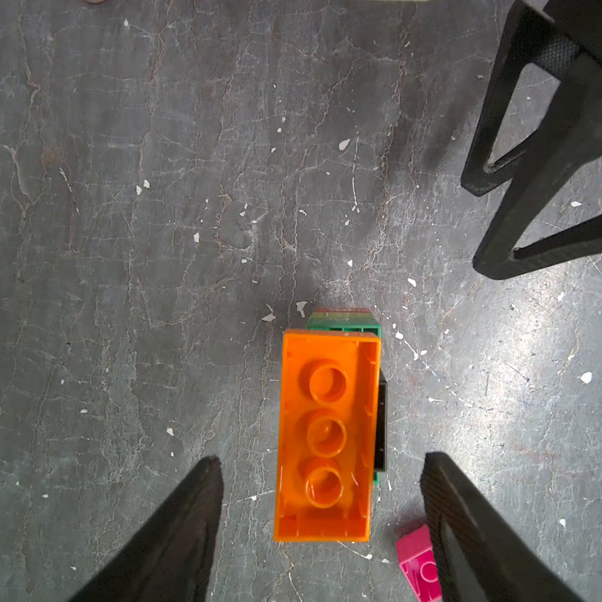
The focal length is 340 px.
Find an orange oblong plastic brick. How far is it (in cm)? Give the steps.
Location: (331, 362)
Edges: (322, 540), (332, 331)
Span in the image = √((332 − 322)² + (540 − 331)²) = 209 px
Real span ≈ 6.5 cm
Distance = focal length × real span ÷ span in the image = 340 × 6.5 ÷ 209 = 10.6 cm
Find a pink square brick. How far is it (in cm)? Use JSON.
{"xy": [415, 555], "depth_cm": 22.2}
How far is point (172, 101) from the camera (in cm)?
24.3
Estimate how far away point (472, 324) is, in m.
0.236
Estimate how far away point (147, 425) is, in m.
0.255
